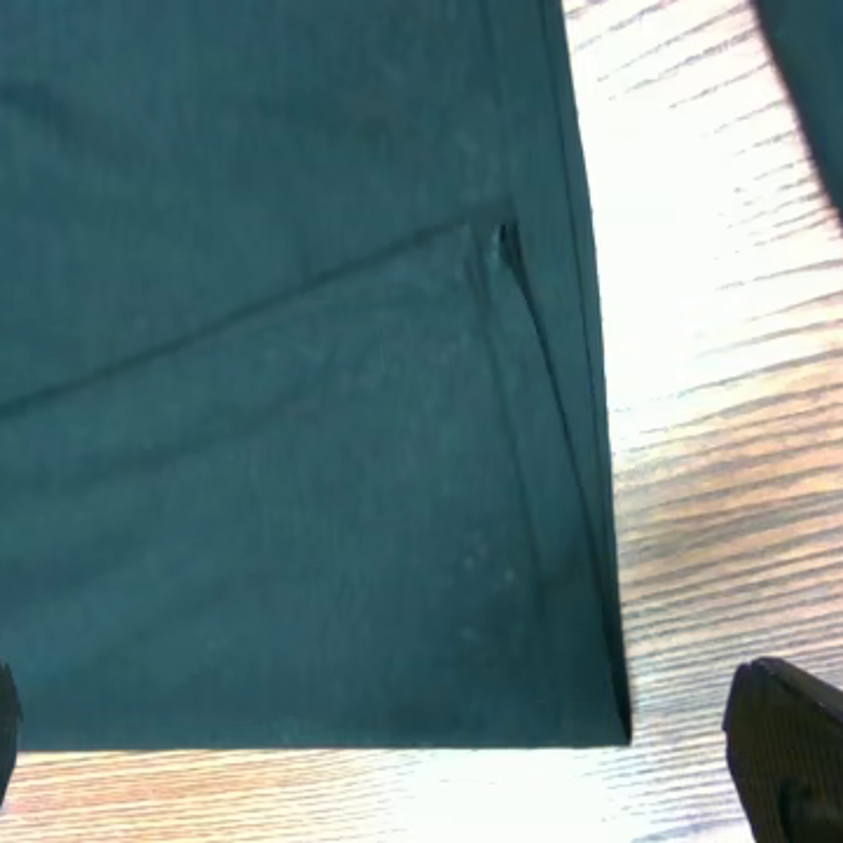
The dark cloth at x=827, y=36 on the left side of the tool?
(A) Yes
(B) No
B
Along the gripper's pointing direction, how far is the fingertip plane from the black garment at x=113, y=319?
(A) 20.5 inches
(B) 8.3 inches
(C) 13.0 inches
B
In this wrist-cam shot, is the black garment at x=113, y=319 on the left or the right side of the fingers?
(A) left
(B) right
A
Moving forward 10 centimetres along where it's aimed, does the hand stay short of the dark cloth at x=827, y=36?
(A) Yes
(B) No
A
